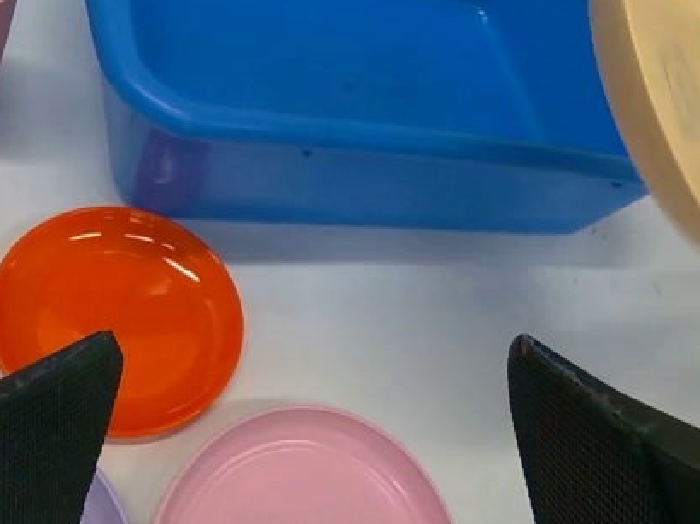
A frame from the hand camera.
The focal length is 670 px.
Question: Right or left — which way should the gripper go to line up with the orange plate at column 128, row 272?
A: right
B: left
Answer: B

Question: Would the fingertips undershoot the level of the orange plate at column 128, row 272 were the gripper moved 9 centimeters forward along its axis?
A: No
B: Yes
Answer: B

